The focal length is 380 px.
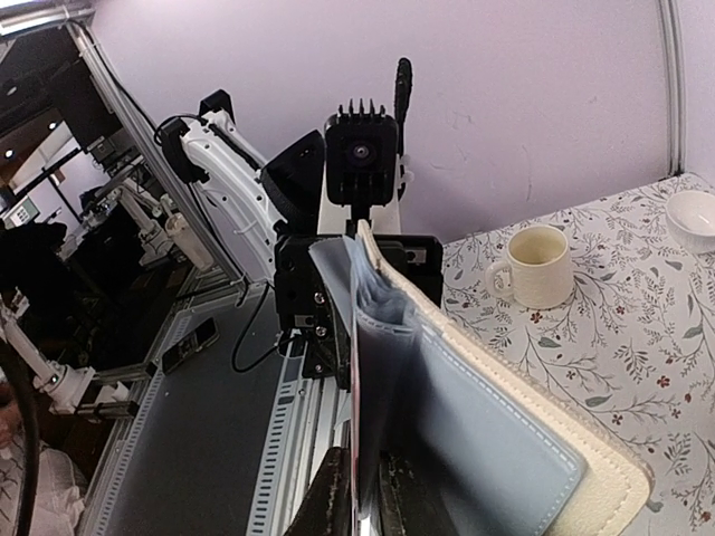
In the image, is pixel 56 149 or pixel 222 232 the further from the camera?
pixel 56 149

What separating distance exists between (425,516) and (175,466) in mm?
655

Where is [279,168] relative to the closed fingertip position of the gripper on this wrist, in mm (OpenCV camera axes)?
(-60, -126, 181)

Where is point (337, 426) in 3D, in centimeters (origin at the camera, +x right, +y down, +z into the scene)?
(-3.0, 22.3, 50.1)

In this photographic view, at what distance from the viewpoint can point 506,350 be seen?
1.595 ft

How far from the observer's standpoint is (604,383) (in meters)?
0.38

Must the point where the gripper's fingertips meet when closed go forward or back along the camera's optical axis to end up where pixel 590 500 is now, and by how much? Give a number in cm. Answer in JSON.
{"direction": "back", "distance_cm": 4.6}

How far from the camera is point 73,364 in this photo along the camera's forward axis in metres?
2.22

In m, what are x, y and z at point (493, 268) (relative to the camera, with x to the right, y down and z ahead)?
(0.220, 0.004, 0.600)

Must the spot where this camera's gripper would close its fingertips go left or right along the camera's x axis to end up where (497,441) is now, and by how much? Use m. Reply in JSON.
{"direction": "right", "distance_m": 0.027}

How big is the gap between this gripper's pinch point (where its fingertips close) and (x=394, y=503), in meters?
0.03

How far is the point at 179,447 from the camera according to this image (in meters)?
0.58

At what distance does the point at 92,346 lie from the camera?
2371mm

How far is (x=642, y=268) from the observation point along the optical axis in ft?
1.55

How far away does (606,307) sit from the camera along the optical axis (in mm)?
459

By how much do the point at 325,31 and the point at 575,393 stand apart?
0.64 meters

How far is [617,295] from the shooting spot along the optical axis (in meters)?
0.46

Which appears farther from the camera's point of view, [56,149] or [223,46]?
[56,149]

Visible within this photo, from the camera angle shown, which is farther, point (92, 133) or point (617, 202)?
point (92, 133)

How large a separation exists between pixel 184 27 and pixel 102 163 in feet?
12.29

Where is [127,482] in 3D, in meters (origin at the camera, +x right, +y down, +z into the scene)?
(-0.436, 0.409, 0.546)

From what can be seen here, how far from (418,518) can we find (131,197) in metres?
1.43

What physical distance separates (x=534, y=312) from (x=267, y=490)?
45.6 centimetres

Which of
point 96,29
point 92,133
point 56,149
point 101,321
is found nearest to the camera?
point 96,29

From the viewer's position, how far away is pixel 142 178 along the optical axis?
3.830 ft

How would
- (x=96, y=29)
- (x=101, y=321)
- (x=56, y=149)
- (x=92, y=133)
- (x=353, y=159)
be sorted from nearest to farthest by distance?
(x=353, y=159) → (x=96, y=29) → (x=92, y=133) → (x=101, y=321) → (x=56, y=149)

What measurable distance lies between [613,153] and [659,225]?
0.19 m
